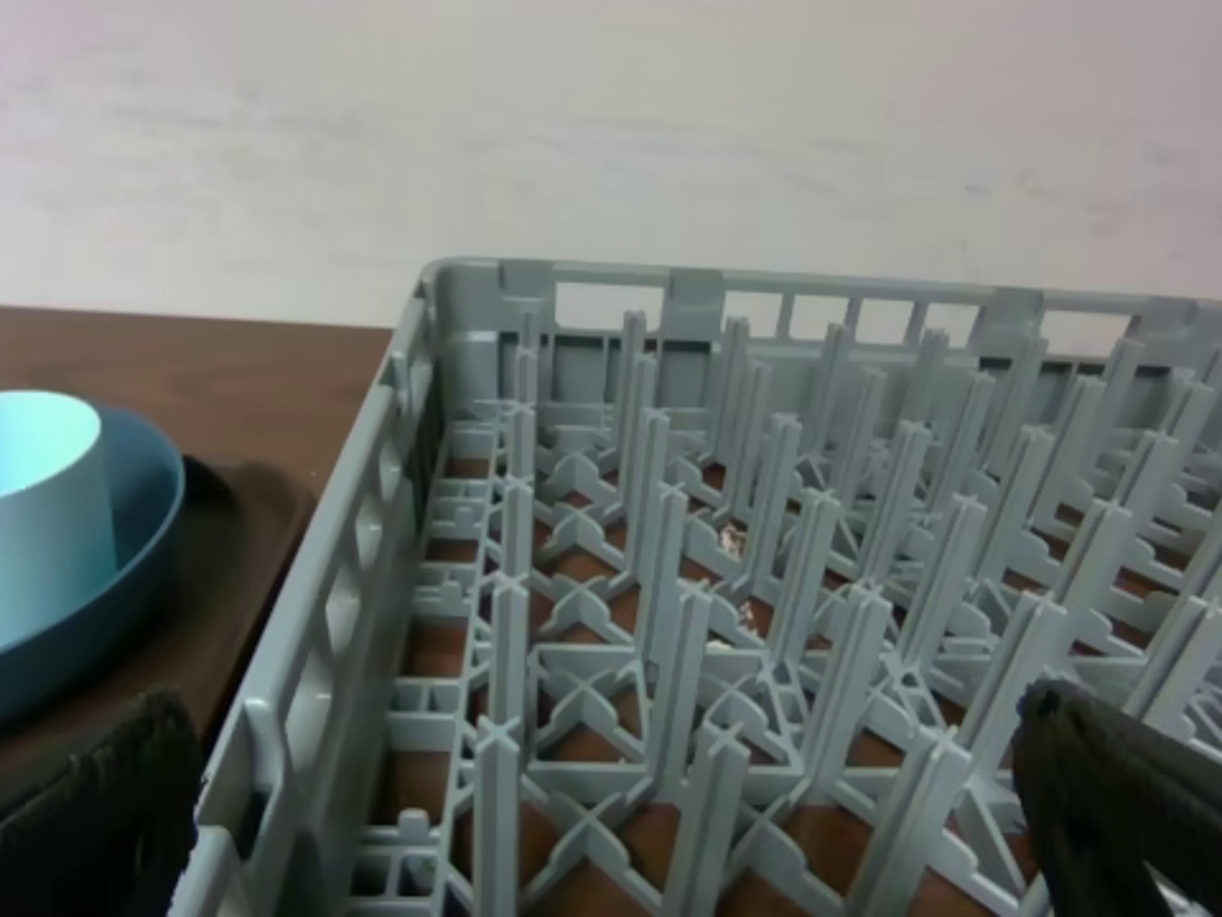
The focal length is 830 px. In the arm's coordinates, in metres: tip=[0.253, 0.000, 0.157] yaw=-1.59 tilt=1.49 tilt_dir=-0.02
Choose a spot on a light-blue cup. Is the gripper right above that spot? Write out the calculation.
Light-blue cup: pixel (26, 531)
Where the gripper would land: below the image
Error right in the image: about -0.184 m
Error up in the image: about 0.156 m
Image right, in the arm's axes = (cos(yaw), sin(yaw)) = (cos(-1.59), sin(-1.59)) = (-0.019, -1.000)
Image up, in the arm's axes = (-sin(yaw), cos(yaw)) = (1.000, -0.019)
Move = error right * image right + error up * image up = -0.184 * (-0.019, -1.000) + 0.156 * (1.000, -0.019) = (0.159, 0.181) m
New position = tip + move = (0.253, 0.000) + (0.159, 0.181) = (0.412, 0.181) m
Distance to move = sqrt(0.159^2 + 0.181^2) = 0.241 m
Lined up (within 0.02 m)? 0.241 >= 0.02, so no
